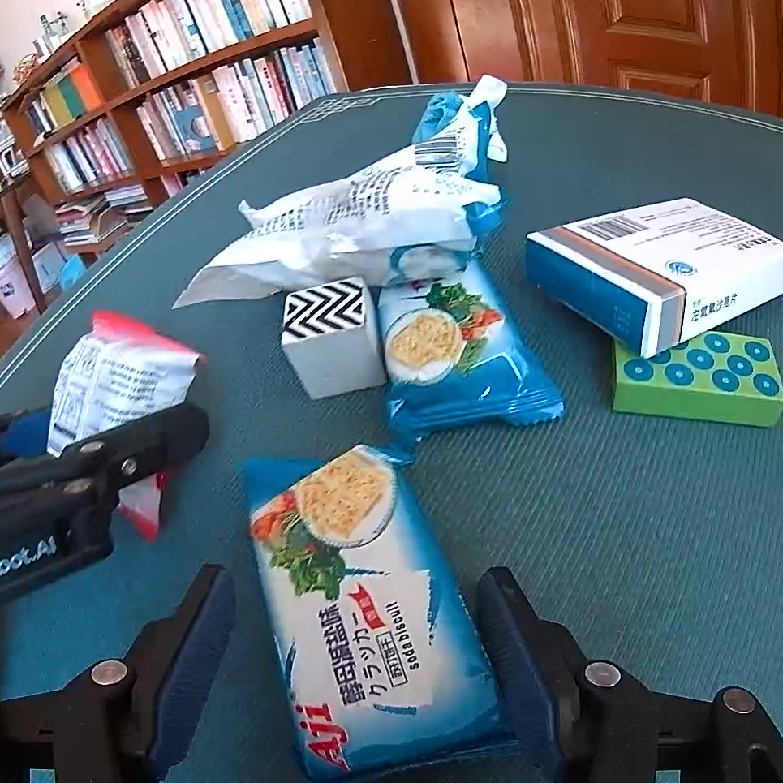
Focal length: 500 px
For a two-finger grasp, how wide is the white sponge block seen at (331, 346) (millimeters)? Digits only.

32

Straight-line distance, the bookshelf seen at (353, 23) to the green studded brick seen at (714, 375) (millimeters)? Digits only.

937

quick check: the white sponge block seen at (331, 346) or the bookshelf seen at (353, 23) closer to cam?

white sponge block

